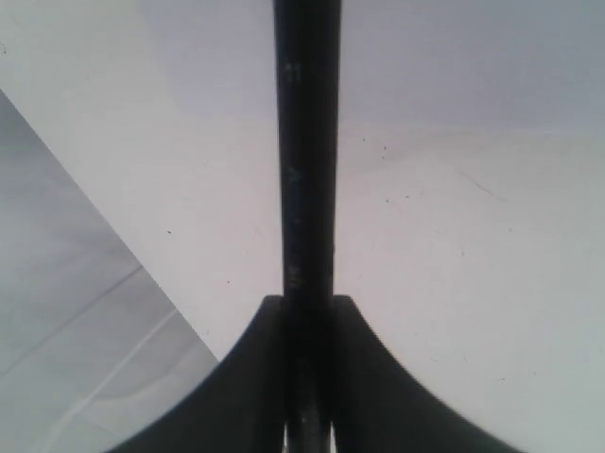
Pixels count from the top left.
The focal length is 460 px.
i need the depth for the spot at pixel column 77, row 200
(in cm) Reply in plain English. Approximately 36.9 cm.
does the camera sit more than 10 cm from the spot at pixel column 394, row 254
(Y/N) Y
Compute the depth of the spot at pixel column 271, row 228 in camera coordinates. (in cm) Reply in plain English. I'd estimate 22.3 cm.
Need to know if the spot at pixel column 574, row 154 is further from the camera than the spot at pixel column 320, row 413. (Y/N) Y
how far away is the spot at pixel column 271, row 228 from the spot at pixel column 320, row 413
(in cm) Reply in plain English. About 12.7 cm, straight-line.
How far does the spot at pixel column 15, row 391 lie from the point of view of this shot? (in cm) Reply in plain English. 32.4 cm, roughly.
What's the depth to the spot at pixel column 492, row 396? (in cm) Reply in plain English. Looks like 19.8 cm.
